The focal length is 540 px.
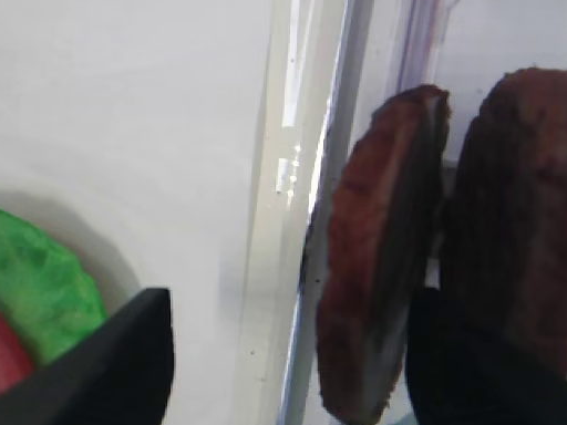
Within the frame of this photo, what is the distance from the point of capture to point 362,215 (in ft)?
0.362

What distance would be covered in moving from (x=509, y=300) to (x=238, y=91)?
12.5cm

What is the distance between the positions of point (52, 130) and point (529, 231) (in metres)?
0.174

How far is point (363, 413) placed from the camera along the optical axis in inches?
5.20

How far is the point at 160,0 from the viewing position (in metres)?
0.199

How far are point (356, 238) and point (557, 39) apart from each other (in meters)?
0.129

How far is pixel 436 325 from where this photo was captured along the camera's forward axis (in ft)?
0.329

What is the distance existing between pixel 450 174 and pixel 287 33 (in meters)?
0.077

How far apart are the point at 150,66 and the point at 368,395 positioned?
140mm

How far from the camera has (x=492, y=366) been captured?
84 mm

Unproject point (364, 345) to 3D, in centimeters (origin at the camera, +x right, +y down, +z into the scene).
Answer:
(1.8, 2.9, 11.7)

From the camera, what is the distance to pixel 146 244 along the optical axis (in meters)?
0.210

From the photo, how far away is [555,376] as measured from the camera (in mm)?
81

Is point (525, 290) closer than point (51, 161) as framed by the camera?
Yes

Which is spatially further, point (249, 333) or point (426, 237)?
point (249, 333)

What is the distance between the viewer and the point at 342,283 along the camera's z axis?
0.370 ft

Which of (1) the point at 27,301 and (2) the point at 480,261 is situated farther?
(1) the point at 27,301

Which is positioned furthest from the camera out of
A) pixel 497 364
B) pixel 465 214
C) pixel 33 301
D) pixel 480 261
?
pixel 33 301

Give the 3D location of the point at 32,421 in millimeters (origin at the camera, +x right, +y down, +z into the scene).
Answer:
(-32, 26, 69)

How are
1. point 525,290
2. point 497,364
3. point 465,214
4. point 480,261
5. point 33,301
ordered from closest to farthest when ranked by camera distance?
1. point 497,364
2. point 525,290
3. point 480,261
4. point 465,214
5. point 33,301

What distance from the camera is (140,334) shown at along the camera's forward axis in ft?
0.323

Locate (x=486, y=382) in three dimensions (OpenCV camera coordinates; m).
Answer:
(0.030, 0.025, 0.080)

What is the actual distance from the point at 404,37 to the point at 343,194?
0.102 metres
